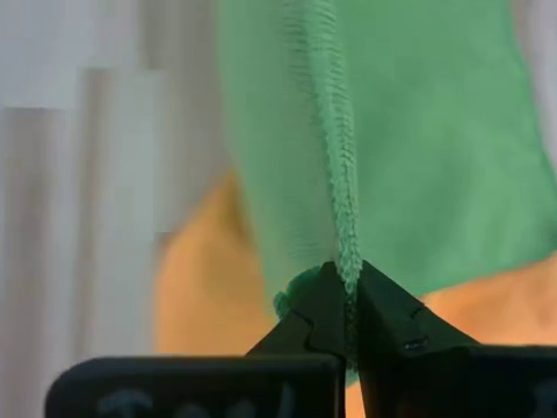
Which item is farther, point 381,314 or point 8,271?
point 8,271

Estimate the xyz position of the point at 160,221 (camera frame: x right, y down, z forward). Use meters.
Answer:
(-0.067, 0.007, 0.220)

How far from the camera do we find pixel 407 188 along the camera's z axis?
0.225 meters

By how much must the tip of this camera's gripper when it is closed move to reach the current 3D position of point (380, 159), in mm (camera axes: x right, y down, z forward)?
(44, -49, 117)

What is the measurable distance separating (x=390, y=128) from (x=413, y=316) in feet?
0.589

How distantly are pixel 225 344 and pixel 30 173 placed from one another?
0.474ft

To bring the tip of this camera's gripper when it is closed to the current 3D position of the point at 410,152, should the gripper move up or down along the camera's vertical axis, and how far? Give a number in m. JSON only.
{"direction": "up", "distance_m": 0.054}

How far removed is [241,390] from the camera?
0.035m

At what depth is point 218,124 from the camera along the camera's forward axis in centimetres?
22.8

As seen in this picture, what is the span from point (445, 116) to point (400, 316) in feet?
0.661

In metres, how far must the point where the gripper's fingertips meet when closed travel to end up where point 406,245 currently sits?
0.126

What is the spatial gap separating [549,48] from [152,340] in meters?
0.320

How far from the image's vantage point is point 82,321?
0.211m

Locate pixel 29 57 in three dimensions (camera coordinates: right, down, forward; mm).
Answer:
(-142, -87, 224)

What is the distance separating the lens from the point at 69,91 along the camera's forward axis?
0.734 feet

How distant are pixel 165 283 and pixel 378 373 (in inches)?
6.58

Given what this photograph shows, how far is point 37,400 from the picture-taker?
8.09 inches

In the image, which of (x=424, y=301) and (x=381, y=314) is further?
(x=424, y=301)

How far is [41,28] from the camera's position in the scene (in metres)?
0.226

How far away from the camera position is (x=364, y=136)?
227 millimetres

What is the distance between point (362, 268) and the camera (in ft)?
0.316

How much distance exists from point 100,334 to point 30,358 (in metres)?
0.037

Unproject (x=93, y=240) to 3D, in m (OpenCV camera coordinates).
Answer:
(-0.103, 0.018, 0.216)

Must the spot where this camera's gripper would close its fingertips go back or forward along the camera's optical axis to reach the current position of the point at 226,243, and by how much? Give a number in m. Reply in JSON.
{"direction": "forward", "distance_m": 0.111}
